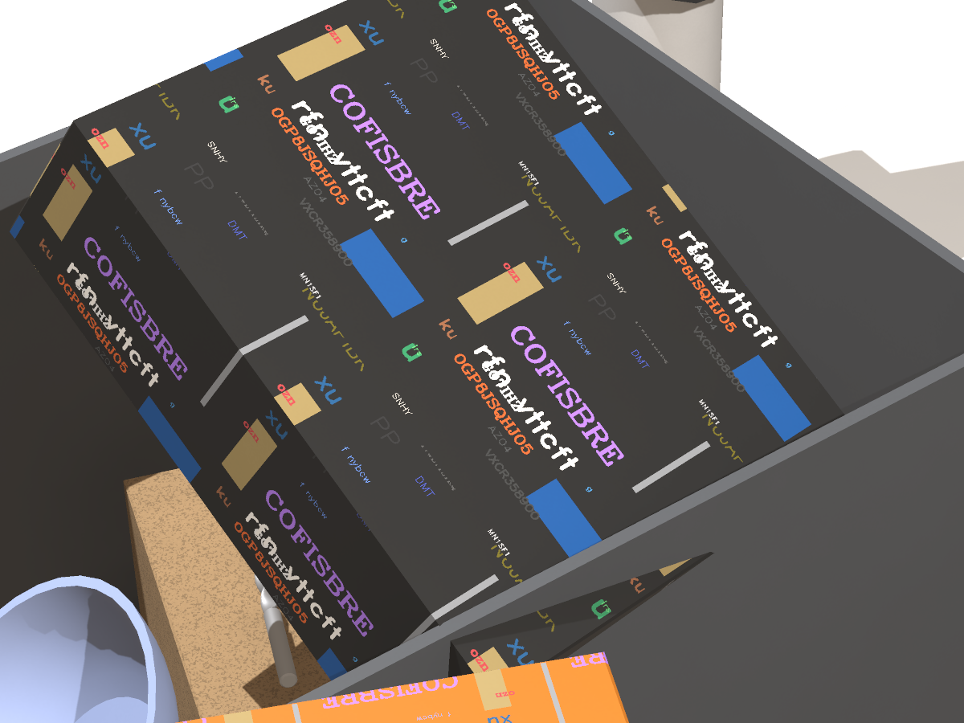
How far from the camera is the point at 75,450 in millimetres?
1005

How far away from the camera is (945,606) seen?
0.895 metres

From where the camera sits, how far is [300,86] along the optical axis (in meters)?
0.822

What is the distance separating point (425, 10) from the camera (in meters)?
0.856

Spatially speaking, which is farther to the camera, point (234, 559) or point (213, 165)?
point (234, 559)

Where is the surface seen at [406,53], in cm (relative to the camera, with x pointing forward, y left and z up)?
(84.5, 2.1, 8.8)

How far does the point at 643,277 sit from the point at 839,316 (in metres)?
0.111

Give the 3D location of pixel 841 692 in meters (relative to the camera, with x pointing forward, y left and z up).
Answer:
(0.885, -0.108, -0.099)

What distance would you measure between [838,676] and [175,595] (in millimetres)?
215

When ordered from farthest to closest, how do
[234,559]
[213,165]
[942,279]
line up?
[234,559] > [942,279] > [213,165]

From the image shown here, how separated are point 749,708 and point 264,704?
15.2 centimetres

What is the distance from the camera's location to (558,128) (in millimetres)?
856

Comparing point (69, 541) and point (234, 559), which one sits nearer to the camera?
point (234, 559)

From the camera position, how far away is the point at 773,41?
1369 millimetres

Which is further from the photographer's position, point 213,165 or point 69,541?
point 69,541

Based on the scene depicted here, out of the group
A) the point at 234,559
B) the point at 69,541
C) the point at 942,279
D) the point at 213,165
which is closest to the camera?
the point at 213,165

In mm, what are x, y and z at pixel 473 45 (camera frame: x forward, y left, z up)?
(857, 2, 92)

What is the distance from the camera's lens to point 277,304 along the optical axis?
78.4 centimetres

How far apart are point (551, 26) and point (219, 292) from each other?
264 millimetres

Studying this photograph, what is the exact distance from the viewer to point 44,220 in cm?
81.3

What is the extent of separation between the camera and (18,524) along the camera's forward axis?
3.305ft

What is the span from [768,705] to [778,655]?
0.019 meters

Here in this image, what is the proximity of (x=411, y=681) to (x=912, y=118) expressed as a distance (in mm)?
630
